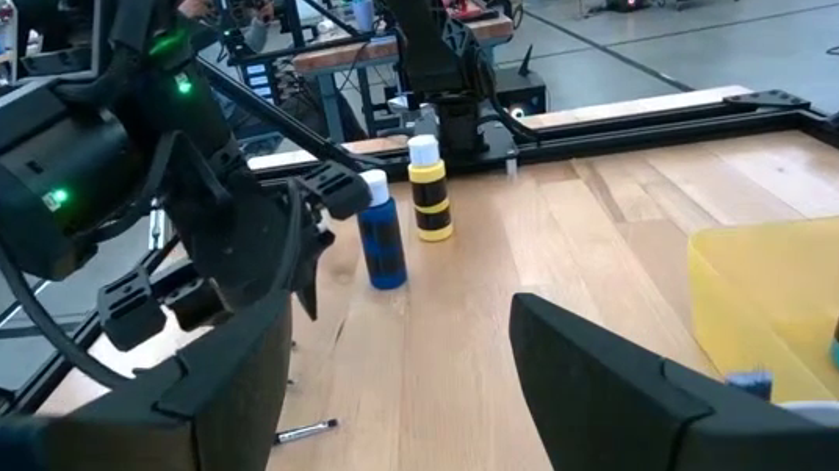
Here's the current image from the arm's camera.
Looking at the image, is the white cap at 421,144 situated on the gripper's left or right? right
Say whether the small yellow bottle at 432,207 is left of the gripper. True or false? false
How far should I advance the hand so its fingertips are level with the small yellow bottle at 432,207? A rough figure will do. 36cm
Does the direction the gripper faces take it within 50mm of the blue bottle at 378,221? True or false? false
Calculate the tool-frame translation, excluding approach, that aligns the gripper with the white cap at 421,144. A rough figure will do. right: 4cm / down: 4cm
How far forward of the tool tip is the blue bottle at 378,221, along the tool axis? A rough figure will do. 29cm
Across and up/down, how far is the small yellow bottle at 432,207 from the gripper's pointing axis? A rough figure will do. right: 6cm / down: 9cm
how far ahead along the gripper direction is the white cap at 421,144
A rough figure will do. 36cm
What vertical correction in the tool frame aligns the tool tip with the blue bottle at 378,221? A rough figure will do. down: 8cm
